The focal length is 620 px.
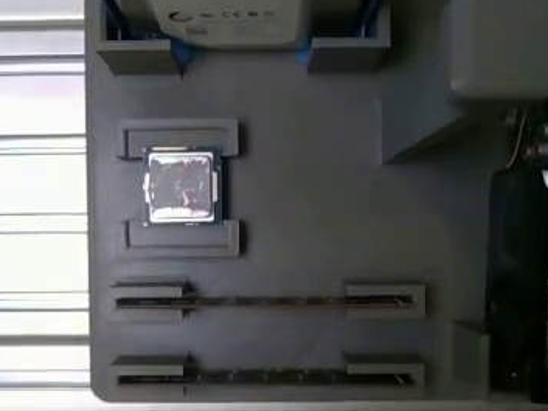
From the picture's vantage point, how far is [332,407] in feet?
0.99

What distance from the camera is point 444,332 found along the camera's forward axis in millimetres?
298

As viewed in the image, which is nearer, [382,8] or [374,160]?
[382,8]

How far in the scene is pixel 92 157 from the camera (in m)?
0.30

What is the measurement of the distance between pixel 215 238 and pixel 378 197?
0.08 meters

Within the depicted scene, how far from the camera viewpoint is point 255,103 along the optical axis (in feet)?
0.99

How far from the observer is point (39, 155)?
0.30 meters

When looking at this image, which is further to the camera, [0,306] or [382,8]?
[0,306]

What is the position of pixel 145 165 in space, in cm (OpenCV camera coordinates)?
(-6.0, -1.9, 28.8)

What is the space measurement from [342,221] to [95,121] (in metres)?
0.13

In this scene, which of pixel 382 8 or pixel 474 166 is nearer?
pixel 382 8

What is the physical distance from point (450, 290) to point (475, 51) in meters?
0.16

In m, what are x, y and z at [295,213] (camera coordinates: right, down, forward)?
(0.010, 0.004, 0.299)

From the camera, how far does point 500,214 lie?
264 millimetres

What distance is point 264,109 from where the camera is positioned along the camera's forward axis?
0.30 meters

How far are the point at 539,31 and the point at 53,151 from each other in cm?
22.6

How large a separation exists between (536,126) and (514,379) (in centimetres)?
10.1

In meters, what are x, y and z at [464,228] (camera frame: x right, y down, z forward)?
(0.092, 0.012, 0.302)

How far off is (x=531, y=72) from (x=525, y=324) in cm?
11.4

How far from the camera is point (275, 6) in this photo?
0.825 ft

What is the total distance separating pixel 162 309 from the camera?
0.944 ft
